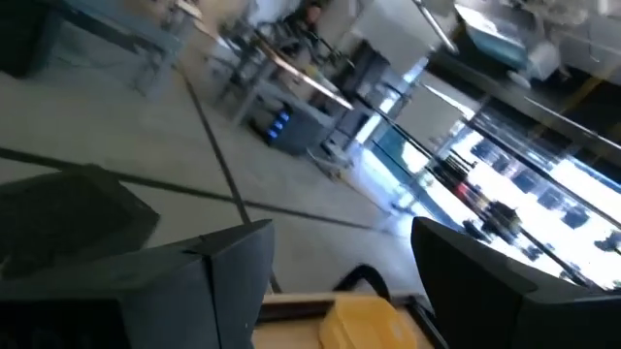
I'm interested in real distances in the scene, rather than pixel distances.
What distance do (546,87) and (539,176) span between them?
1.213 m

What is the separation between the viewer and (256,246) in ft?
0.280

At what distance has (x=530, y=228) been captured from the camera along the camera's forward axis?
3759mm

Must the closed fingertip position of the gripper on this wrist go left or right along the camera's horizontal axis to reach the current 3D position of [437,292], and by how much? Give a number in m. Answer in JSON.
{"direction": "right", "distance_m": 0.024}

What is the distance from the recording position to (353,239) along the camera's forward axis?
293.4 centimetres

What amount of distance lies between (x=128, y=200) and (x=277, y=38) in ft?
9.858

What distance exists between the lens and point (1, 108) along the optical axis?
5.242ft

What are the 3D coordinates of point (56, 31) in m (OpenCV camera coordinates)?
(-1.670, -0.951, 2.024)

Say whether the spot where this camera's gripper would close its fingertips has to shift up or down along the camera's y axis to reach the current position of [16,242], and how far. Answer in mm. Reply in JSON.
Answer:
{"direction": "down", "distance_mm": 103}

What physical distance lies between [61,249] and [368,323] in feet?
2.013

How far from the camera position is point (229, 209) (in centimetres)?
211.1

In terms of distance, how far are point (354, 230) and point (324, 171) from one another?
1.066m

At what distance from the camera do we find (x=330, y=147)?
4.370m

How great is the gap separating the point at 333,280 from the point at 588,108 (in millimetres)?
3900

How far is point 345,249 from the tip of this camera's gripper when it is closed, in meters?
2.670

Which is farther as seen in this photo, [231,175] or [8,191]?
[231,175]

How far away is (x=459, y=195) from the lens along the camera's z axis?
4228mm

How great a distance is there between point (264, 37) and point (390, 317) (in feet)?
11.689

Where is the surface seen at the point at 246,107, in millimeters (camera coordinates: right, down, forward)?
(-707, -749, 3335)

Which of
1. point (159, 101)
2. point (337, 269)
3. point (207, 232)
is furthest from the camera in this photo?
point (159, 101)

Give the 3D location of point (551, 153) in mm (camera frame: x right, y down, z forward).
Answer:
(2963, -299, 3876)

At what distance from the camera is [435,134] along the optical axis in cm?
455.0

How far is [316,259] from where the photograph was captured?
2.292 metres

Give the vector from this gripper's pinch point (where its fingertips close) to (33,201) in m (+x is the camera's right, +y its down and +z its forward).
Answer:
(-0.610, 0.031, 0.557)

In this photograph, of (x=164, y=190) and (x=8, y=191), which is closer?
(x=8, y=191)

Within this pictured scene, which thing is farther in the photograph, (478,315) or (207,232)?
(207,232)

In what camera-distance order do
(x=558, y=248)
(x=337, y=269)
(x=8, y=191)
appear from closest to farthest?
1. (x=8, y=191)
2. (x=337, y=269)
3. (x=558, y=248)
